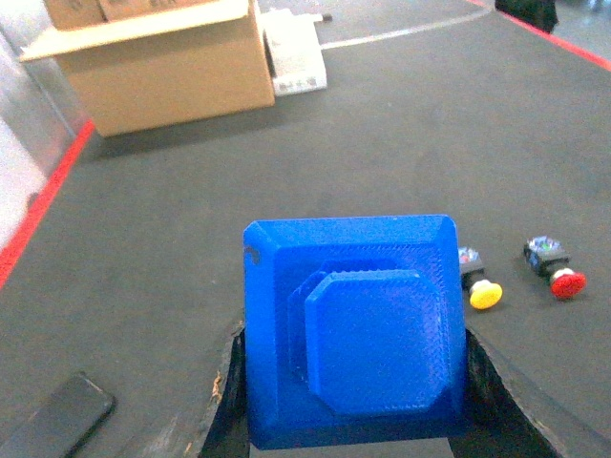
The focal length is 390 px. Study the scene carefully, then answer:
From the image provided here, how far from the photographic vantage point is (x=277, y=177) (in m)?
0.760

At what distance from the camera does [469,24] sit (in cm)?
121.1

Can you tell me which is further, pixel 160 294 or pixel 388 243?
pixel 160 294

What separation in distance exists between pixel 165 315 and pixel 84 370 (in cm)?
11.9

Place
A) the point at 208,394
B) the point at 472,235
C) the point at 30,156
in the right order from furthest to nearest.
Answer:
the point at 30,156 → the point at 472,235 → the point at 208,394

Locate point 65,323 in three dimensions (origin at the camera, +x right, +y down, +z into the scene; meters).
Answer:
(-0.369, 0.128, 0.572)

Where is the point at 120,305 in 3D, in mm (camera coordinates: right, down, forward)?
(-291, 103, 582)

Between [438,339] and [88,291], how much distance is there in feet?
2.178

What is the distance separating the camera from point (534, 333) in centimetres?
45.0

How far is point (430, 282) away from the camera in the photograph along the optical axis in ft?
0.255

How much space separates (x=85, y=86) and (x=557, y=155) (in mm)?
1007

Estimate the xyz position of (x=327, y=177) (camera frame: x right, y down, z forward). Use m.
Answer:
(0.027, -0.115, 0.736)

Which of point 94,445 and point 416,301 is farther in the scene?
point 94,445

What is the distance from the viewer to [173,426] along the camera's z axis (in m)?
0.063

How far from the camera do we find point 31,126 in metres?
0.873

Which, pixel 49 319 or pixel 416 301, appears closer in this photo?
pixel 416 301

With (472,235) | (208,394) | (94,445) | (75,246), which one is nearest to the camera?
(208,394)

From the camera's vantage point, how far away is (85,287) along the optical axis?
24.45 inches

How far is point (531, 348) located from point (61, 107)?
3.802 ft

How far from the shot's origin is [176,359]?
0.502 m

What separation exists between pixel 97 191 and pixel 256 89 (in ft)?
1.433

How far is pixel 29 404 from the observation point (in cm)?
48.4

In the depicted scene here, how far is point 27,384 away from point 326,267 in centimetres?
59.9
